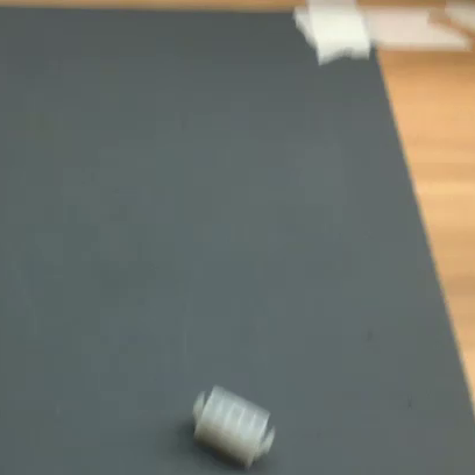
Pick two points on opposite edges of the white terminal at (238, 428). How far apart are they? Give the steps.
Physical size ≈ 3.2 cm
Edge pixels: (194, 405), (270, 446)
Size in pixels = √((270 - 194)² + (446 - 405)²) = 86 px
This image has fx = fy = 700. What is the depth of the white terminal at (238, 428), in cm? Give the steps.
Depth = focal length · physical size / size in pixels = 700 · 3.2 / 86 = 26.0 cm
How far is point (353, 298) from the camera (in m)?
0.318
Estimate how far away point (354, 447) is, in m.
0.279
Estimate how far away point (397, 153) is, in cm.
36.9
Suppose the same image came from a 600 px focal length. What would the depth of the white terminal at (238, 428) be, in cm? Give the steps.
Depth = focal length · physical size / size in pixels = 600 · 3.2 / 86 = 22.3 cm
